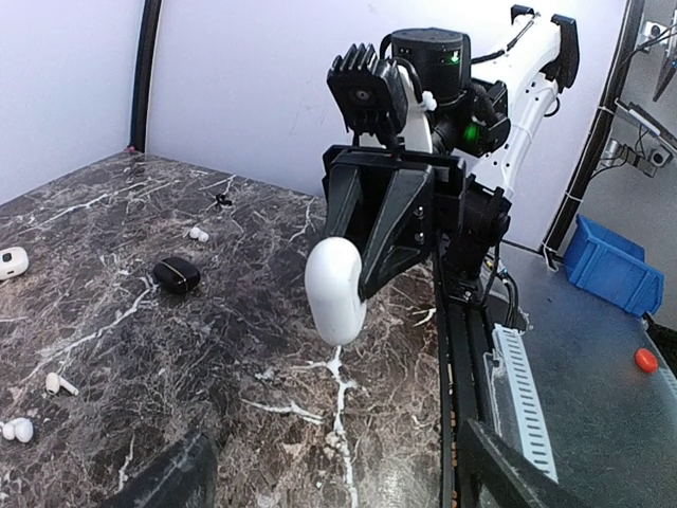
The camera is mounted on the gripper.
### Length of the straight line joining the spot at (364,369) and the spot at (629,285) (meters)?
about 0.624 metres

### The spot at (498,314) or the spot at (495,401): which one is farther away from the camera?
the spot at (498,314)

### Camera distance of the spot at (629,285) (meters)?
about 0.567 metres

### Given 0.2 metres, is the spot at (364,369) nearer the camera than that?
no

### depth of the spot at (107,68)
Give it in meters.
about 0.607 metres

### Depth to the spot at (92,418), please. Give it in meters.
about 0.225 metres

